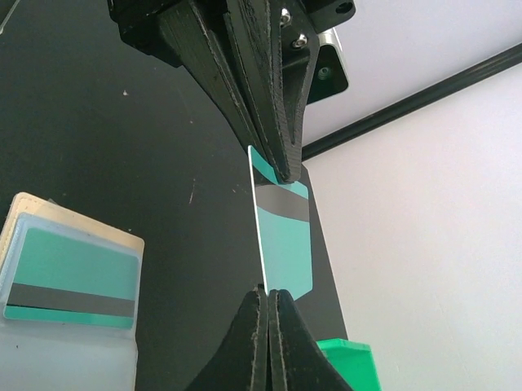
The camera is 215 mm above the work surface.
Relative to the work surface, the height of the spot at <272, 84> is 188 mm.
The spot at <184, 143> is 0 mm above the work surface.
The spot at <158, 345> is 0 mm above the work surface.
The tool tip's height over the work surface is 167 mm.
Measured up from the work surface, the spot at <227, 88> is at 172 mm.
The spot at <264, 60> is 189 mm above the work surface.
